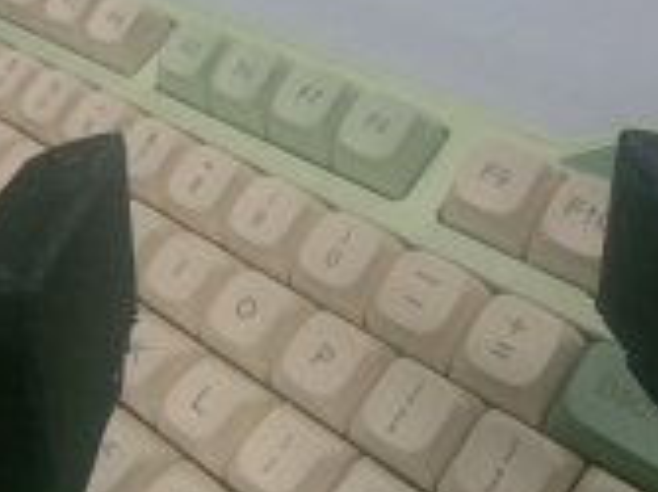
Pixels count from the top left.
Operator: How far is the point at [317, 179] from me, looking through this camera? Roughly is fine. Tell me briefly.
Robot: The depth is 184 mm.
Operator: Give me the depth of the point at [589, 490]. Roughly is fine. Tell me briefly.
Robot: 133 mm.
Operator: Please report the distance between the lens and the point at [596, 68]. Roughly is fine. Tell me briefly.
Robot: Its depth is about 222 mm.
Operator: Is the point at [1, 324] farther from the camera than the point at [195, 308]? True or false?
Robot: False.
